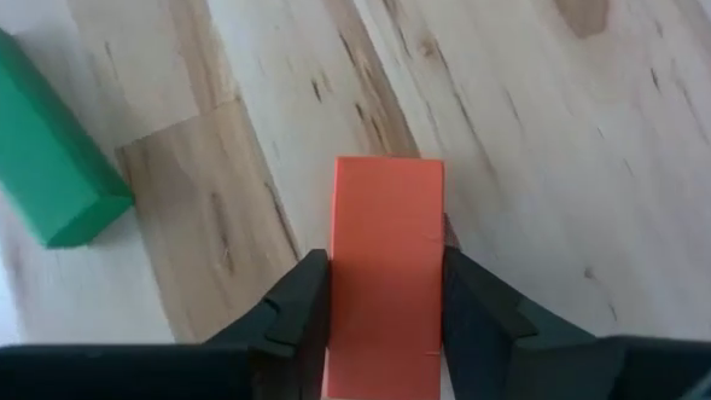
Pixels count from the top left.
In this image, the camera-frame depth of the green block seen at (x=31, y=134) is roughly 4.3 inches.
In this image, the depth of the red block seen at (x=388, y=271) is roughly 3.9 inches.
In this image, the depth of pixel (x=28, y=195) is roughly 4.2 inches.
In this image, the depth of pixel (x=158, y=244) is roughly 4.6 inches.
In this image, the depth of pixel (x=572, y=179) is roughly 4.6 inches.
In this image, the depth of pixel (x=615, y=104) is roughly 4.7 inches.
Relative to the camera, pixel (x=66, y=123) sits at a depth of 4.6 inches.
